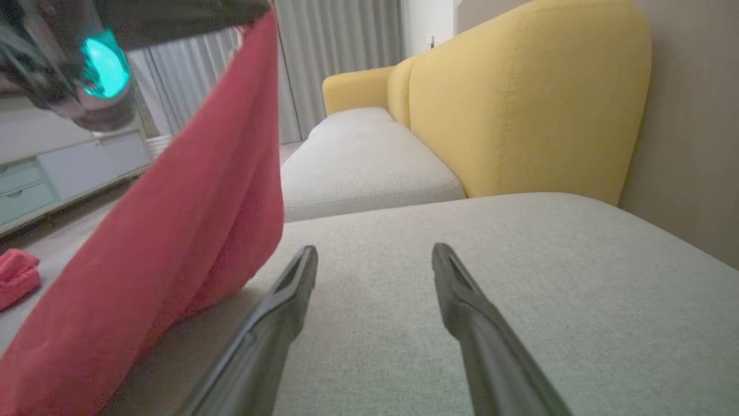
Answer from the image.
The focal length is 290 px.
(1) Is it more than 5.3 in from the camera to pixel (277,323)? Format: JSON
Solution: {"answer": false}
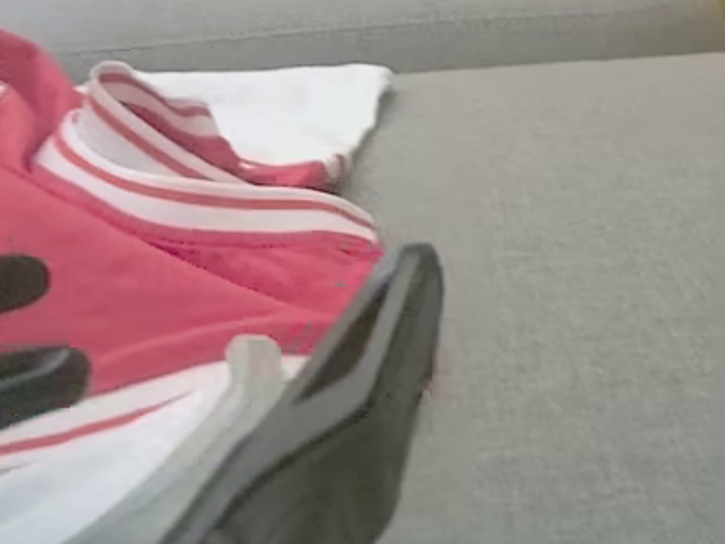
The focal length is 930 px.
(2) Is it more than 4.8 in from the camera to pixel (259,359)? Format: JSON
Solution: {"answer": true}
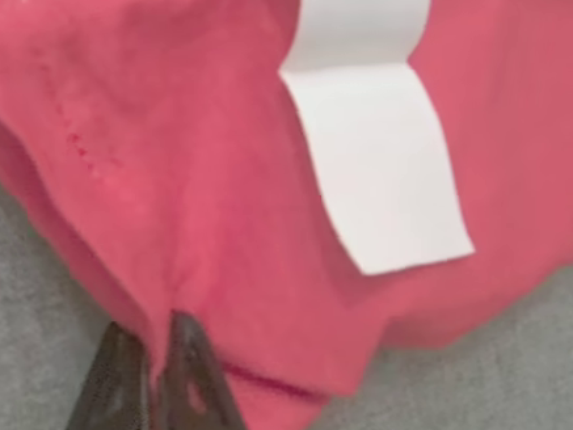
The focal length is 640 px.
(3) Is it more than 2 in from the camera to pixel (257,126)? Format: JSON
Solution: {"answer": true}
